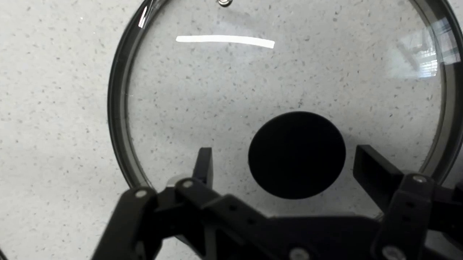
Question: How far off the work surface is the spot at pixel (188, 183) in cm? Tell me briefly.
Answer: Its height is 11.4 centimeters.

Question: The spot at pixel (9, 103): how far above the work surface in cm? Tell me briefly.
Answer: Its height is 0.0 centimeters.

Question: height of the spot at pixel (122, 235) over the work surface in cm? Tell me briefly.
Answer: Its height is 14.6 centimeters.

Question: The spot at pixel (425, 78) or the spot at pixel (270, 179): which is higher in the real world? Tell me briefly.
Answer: The spot at pixel (270, 179) is higher.

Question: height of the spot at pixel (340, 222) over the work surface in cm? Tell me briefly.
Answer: Its height is 13.9 centimeters.

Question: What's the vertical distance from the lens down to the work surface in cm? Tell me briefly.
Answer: It's 21.3 centimeters up.

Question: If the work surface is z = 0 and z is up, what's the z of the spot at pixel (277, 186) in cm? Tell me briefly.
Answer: It's 6.7 centimeters up.

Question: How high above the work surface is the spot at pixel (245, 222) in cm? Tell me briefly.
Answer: Its height is 14.4 centimeters.

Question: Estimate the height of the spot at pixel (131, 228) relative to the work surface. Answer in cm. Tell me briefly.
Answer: It's 14.2 centimeters up.

